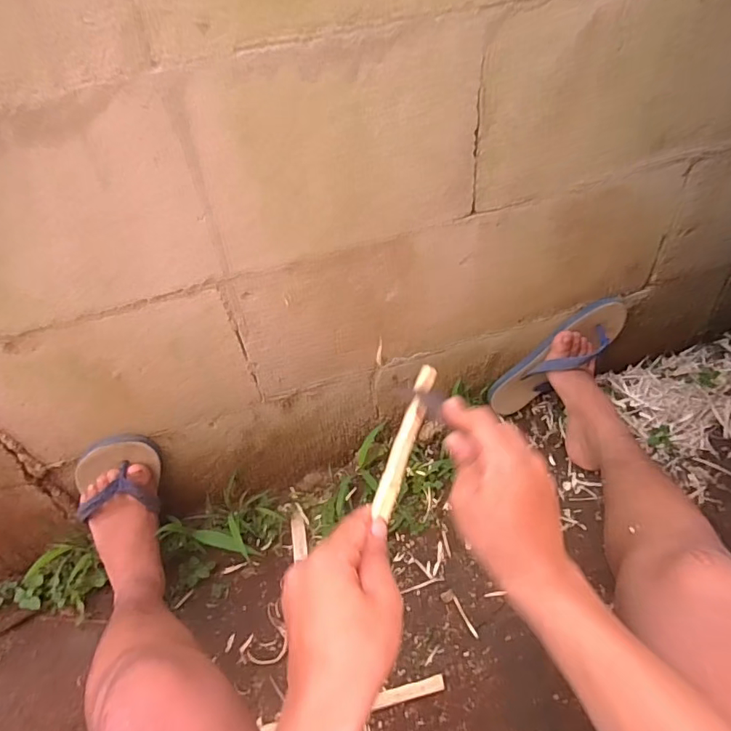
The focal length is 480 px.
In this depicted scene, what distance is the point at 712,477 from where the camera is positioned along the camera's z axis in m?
0.712

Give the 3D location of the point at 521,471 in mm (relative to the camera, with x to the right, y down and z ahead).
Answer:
(110, 75, 341)

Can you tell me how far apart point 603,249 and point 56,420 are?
75.5 cm

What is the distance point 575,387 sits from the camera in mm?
717

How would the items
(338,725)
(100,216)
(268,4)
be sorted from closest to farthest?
(338,725)
(268,4)
(100,216)

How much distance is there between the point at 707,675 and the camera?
0.305 metres

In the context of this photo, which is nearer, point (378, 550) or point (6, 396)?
point (378, 550)

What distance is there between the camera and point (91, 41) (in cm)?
36.3

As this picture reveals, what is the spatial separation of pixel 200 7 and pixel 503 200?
361 mm

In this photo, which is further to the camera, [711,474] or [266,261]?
[711,474]

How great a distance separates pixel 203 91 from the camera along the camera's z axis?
40.6 centimetres

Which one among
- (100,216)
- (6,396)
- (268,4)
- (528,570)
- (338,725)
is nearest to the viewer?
(338,725)

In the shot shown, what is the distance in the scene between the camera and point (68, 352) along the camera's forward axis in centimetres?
53.6

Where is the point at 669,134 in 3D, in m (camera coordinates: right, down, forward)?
(0.363, -0.275, 0.577)

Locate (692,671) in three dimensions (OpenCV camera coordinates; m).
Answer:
(0.209, 0.196, 0.310)

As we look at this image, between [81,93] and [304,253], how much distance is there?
239 millimetres

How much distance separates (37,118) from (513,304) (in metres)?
0.575

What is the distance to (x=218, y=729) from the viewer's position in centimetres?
31.2

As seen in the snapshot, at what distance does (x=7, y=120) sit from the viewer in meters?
0.378

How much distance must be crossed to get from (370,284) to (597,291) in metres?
0.366

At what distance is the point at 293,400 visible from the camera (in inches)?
27.24

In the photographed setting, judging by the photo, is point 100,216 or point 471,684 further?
point 471,684

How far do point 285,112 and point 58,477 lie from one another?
1.837 ft
